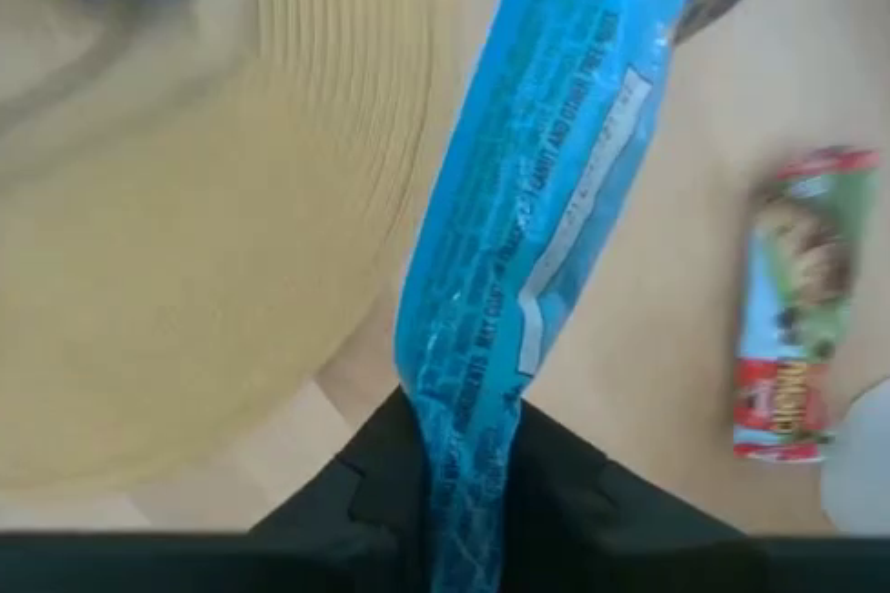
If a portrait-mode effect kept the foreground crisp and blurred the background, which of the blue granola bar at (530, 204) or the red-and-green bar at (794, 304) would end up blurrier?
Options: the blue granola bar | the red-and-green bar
the red-and-green bar
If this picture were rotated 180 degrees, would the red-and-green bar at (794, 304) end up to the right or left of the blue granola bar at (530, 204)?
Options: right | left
left
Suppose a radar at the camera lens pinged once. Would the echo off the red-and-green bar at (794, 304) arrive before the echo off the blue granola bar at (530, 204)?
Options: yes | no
no
